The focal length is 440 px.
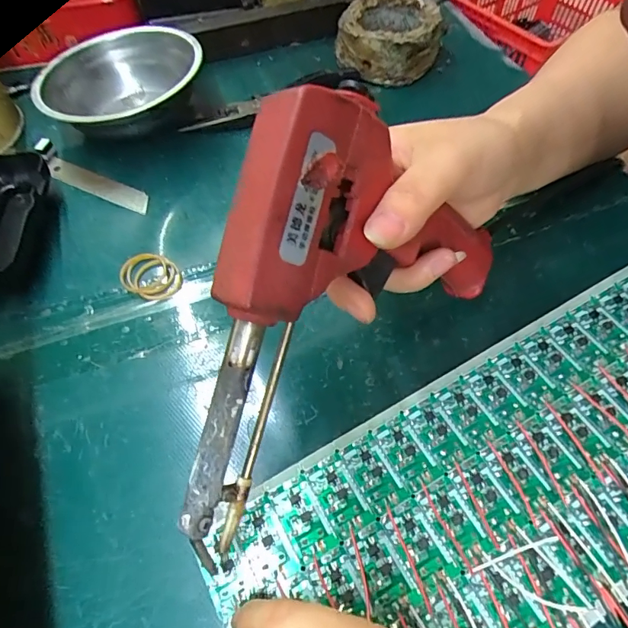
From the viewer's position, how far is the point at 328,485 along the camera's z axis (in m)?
0.209

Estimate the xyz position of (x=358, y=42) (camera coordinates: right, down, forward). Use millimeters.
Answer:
(37, -223, 365)

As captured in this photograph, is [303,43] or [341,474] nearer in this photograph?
[341,474]

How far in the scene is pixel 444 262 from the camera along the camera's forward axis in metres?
0.199

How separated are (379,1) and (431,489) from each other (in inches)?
16.09

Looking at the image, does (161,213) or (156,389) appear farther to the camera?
(161,213)

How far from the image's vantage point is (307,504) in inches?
8.09

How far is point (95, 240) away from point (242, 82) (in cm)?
19.0

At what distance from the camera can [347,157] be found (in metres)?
0.163

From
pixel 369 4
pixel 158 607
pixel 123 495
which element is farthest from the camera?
pixel 369 4

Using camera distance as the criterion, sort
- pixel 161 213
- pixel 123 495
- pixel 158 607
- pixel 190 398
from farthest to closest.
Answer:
pixel 161 213
pixel 190 398
pixel 123 495
pixel 158 607

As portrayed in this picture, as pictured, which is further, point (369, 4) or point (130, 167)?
point (369, 4)

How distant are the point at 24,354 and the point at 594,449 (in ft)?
1.015

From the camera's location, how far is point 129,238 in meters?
0.301

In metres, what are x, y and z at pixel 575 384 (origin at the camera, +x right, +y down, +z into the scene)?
(0.136, 0.037, 0.232)

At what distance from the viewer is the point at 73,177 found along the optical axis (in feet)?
1.082

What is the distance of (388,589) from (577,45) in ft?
1.145

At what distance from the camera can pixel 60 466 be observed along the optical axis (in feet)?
0.750

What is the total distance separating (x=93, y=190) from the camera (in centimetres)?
32.3

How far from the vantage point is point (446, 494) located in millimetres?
206

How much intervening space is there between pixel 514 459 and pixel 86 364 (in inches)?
9.15

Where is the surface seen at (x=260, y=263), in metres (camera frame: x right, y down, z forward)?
(-0.018, -0.017, 0.148)

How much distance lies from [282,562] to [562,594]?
11.8 cm
